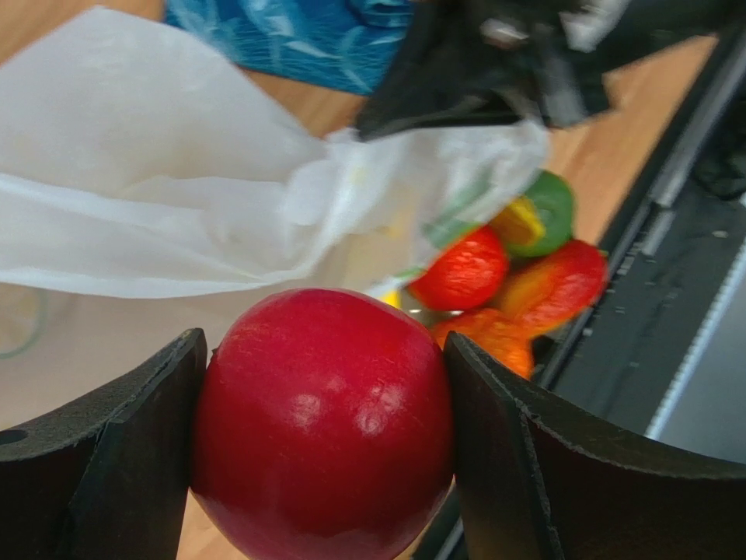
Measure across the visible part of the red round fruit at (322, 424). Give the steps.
True size ≈ 6.1 cm
Opposite edges: (195, 424), (451, 424)
Apparent size = 451 − 195 = 256 px
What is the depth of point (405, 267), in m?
0.30
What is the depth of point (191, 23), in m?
0.38
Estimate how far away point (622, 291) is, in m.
0.50
